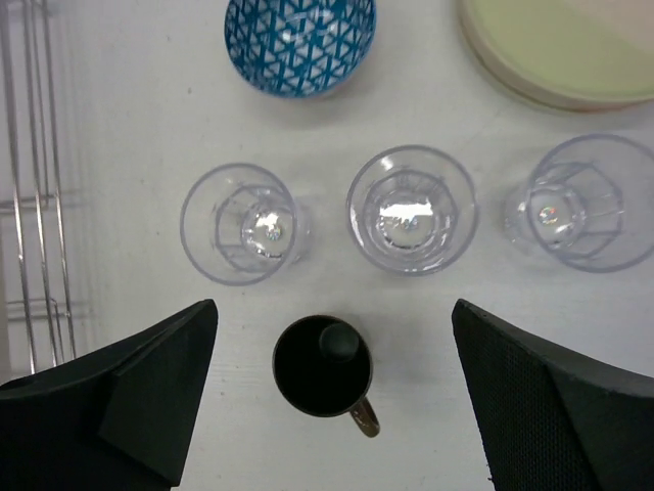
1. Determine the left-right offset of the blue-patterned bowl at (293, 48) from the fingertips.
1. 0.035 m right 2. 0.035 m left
2
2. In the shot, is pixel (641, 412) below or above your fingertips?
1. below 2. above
1
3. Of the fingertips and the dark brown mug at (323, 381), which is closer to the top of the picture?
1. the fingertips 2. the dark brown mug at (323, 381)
1
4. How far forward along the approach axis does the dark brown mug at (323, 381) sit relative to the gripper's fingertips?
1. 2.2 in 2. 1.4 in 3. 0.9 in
2
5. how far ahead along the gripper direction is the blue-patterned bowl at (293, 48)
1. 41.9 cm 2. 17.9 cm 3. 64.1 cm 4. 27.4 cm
4
